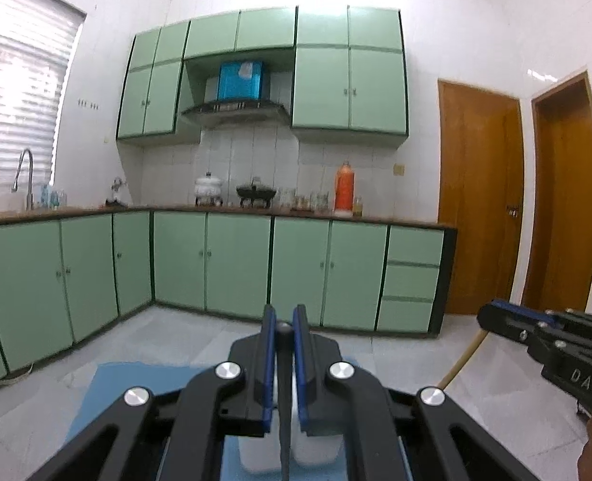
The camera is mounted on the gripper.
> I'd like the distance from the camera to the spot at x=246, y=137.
2.35 meters
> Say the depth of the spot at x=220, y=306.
1.99 meters
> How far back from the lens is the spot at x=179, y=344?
1.56 meters
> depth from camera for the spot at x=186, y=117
2.04 meters
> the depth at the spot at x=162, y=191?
2.53 meters
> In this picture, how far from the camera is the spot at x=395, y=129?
1.74 meters
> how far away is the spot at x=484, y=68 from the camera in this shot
1.94 meters
